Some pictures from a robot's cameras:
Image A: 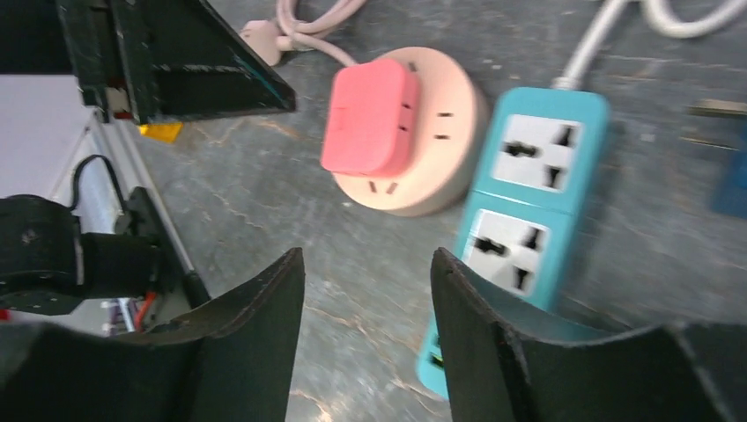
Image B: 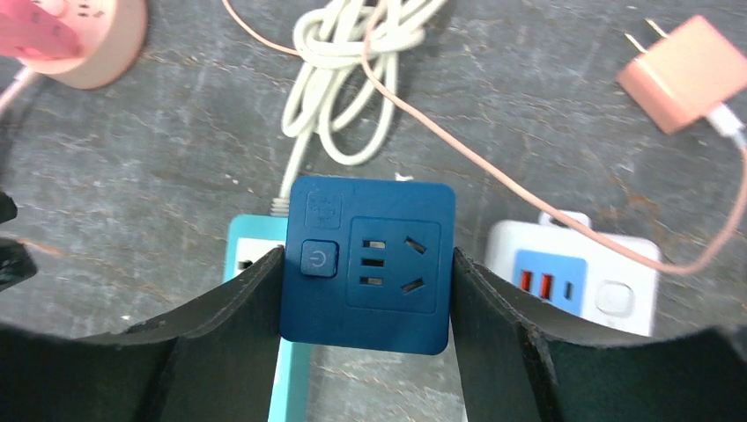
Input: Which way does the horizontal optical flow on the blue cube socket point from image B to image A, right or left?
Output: right
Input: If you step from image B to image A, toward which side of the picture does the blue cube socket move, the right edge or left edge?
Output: right edge
